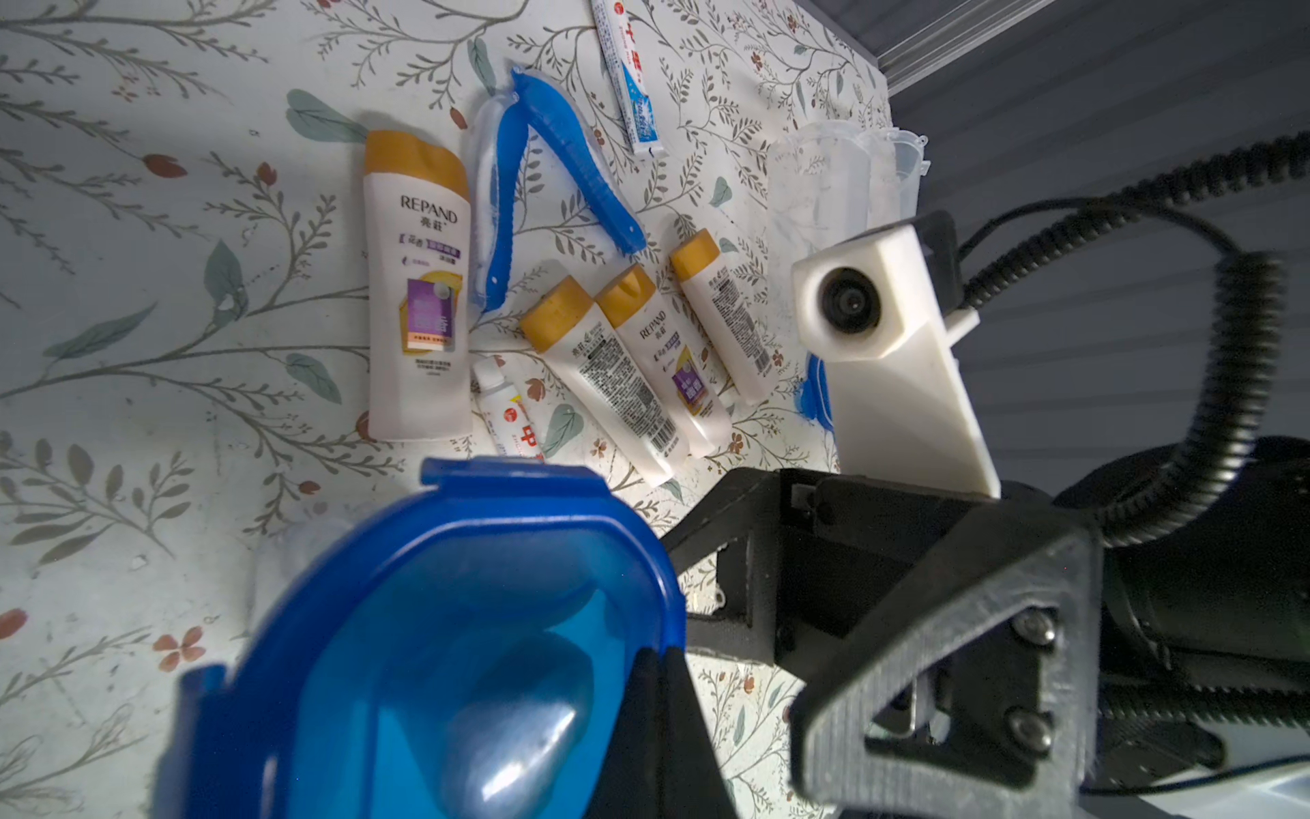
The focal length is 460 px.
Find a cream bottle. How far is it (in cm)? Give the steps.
Position in the image: (662, 339)
Edge pixels: (621, 274), (726, 444)
Apparent span = sqrt((726 - 621)^2 + (444 - 274)^2) = 200 px
True span ≈ 12.1 cm
Distance from the camera = focal length * true span / apparent span = 460 * 12.1 / 200 = 27.8 cm
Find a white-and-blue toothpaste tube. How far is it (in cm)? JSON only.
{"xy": [621, 61], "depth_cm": 28.1}
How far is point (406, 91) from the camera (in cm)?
21.0
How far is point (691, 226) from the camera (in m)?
0.331
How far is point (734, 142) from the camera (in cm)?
37.2
